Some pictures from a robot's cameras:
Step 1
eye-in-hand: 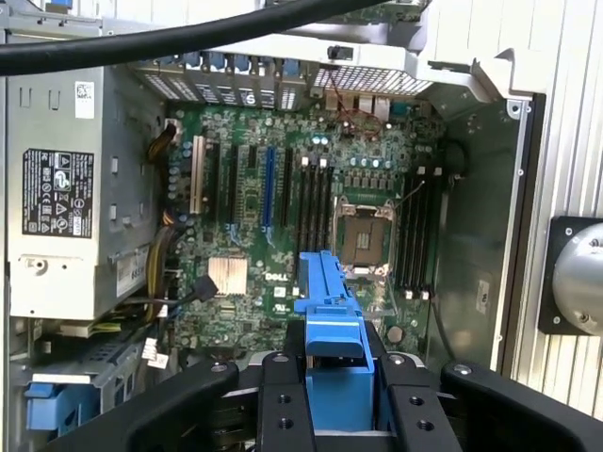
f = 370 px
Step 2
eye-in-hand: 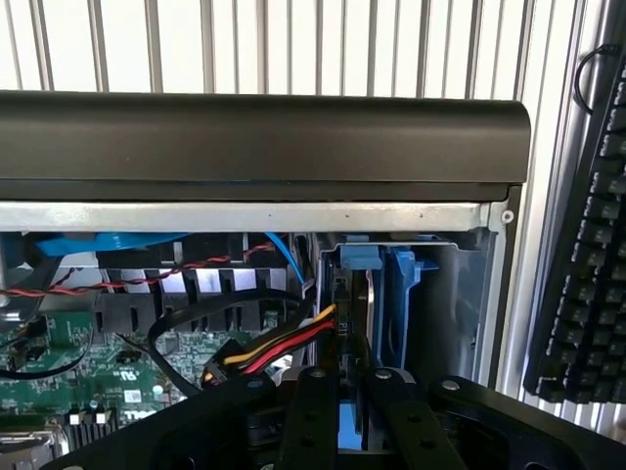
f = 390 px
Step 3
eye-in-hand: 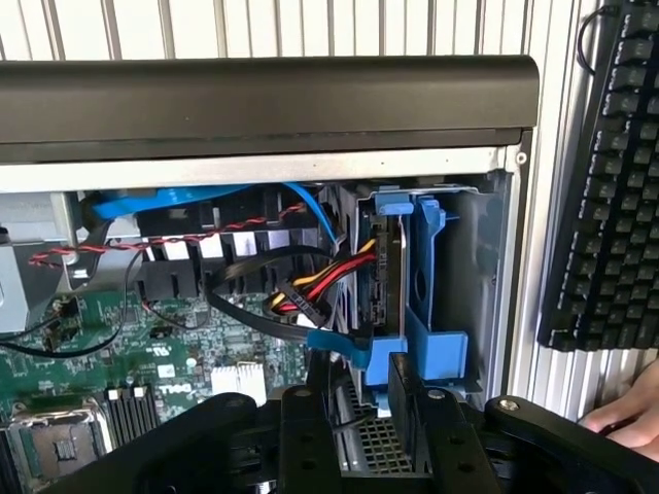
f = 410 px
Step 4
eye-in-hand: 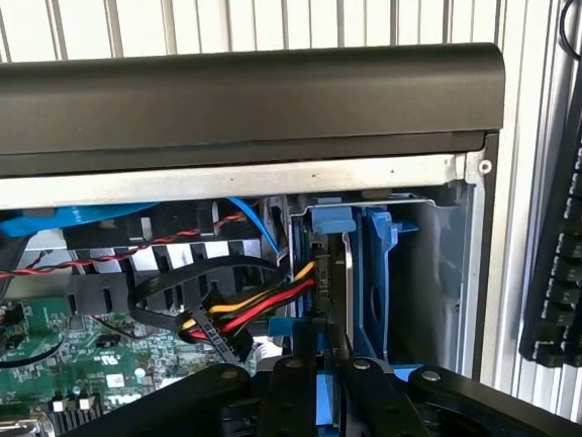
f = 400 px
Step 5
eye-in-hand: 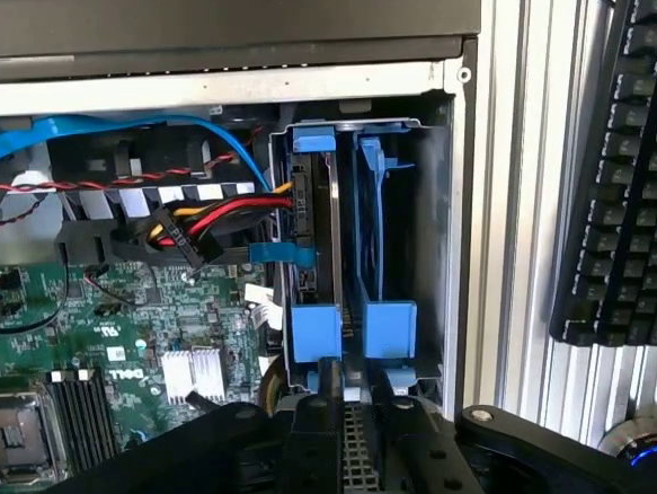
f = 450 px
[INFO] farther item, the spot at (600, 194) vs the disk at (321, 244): the spot at (600, 194)
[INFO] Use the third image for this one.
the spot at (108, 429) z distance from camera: 35 cm
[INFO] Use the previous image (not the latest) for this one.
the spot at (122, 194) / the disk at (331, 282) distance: 9 cm
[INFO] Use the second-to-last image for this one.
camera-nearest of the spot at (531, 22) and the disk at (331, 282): the disk at (331, 282)
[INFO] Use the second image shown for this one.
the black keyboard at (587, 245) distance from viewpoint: 30 cm
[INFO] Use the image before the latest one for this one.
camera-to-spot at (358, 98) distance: 13 cm
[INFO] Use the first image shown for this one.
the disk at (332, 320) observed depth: 12 cm
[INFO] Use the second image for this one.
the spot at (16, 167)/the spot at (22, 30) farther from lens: the spot at (22, 30)
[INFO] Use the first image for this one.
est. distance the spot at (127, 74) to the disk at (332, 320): 29 cm
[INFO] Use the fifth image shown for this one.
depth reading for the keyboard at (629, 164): 30 cm
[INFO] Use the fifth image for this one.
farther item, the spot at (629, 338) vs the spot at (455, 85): the spot at (629, 338)
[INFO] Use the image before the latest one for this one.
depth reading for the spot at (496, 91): 14 cm
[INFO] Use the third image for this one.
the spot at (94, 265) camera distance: 18 cm
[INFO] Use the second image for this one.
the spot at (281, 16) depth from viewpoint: 28 cm
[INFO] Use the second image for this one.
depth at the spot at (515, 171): 14 cm
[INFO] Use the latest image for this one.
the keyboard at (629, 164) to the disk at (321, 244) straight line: 24 cm
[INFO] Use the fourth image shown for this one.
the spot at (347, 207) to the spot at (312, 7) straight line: 19 cm
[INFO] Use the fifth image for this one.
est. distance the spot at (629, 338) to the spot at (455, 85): 29 cm
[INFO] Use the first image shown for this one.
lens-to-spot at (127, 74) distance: 31 cm
